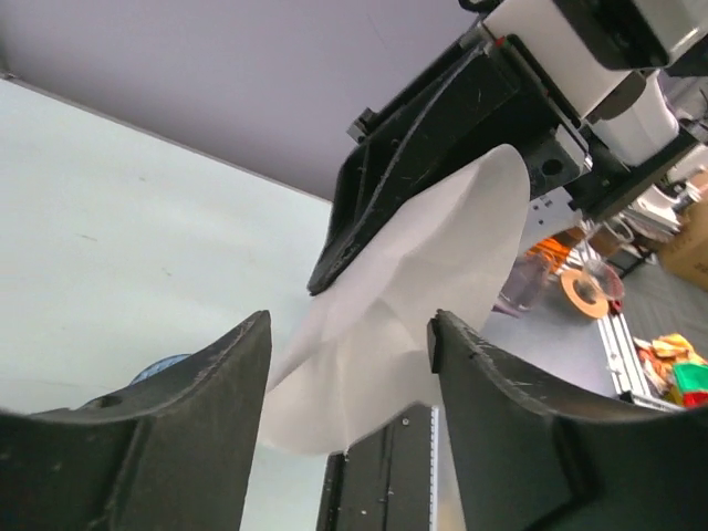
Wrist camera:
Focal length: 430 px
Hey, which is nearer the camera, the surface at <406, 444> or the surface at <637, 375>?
surface at <406, 444>
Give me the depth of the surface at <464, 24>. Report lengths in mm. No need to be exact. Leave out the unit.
616
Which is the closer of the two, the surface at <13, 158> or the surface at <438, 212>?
surface at <438, 212>
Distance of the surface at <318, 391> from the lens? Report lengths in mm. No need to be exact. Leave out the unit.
156
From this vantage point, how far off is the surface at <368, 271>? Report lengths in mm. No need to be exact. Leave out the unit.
174
